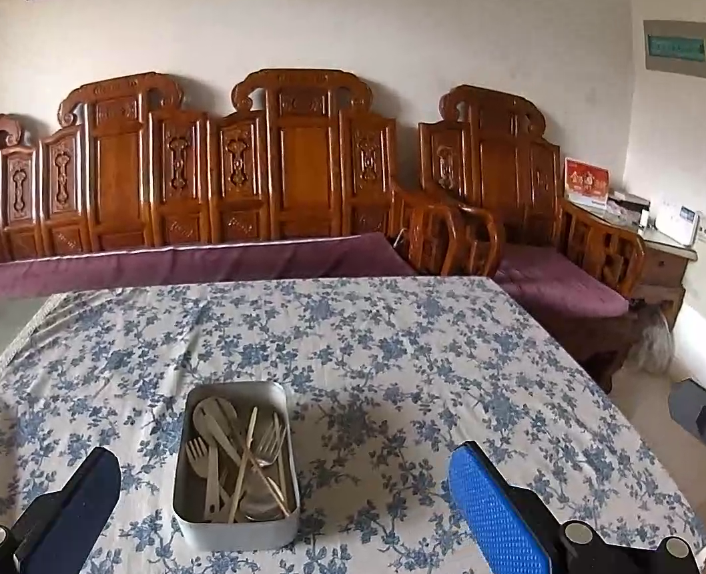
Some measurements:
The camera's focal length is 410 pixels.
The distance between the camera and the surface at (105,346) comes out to 2 ft.
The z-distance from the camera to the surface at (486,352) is 2 ft.
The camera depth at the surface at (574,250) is 5 ft.
